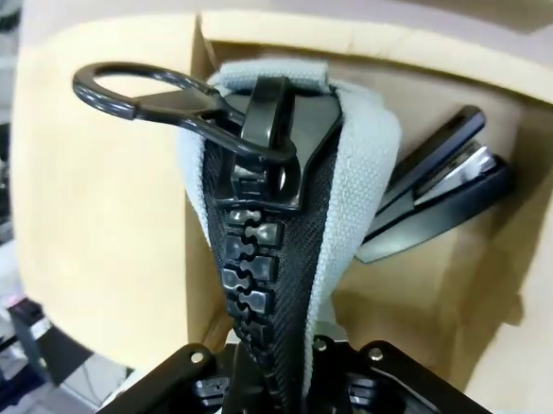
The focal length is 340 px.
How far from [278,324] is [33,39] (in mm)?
407

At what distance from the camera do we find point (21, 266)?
0.873ft

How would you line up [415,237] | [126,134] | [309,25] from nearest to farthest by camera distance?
[309,25] < [126,134] < [415,237]

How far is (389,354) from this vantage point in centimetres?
9.5

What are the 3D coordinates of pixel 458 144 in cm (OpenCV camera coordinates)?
(10.2, -3.6, 17.3)

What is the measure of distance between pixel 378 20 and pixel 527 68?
0.369ft

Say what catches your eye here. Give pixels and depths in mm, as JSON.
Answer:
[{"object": "pouch", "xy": [274, 223], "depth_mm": 77}, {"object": "black stapler", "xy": [437, 209], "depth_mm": 193}]

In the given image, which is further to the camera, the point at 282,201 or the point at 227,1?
the point at 227,1

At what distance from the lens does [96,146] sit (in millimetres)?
186

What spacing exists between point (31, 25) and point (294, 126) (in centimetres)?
39.2

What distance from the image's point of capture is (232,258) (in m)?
0.078

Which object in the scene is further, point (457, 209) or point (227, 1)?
point (227, 1)

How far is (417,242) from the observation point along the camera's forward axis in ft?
0.664

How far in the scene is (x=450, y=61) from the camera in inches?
4.66

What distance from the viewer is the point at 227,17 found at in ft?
0.459

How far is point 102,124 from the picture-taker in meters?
0.180

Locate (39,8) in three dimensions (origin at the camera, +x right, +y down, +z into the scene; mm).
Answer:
(-261, -224, 271)

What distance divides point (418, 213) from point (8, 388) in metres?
2.743
